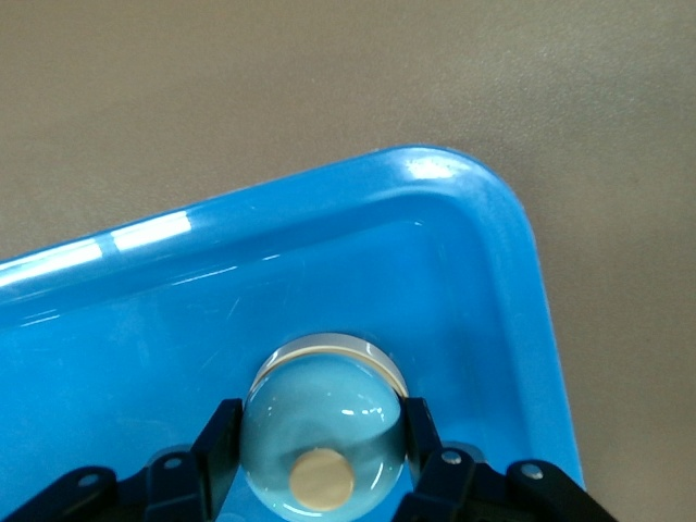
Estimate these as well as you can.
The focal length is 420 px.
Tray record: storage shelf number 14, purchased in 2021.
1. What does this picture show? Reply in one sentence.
A black gripper holds a rounded, glossy pale blue object with a cream rim and a tan circle on it, over a bright blue tray on a brownish surface.
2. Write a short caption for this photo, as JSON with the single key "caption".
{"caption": "A gripper holding a glossy rounded object over a blue tray"}
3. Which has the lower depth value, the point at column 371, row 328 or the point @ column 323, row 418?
point @ column 323, row 418
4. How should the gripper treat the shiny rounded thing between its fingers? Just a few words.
Hold it gently but securely.
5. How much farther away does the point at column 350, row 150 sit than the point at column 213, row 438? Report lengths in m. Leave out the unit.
0.03
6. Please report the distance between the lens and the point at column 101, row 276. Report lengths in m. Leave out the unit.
0.13
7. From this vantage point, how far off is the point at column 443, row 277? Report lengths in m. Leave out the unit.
0.15
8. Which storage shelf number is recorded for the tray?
The tray's storage shelf number is 14.
